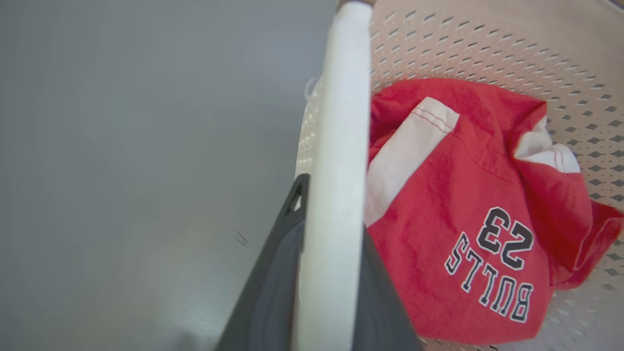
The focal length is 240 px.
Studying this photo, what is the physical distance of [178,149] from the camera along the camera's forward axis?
186 millimetres

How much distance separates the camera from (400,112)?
0.490ft

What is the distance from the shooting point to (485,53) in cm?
15.1

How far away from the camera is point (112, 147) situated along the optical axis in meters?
0.179

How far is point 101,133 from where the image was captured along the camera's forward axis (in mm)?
179

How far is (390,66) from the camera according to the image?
159mm
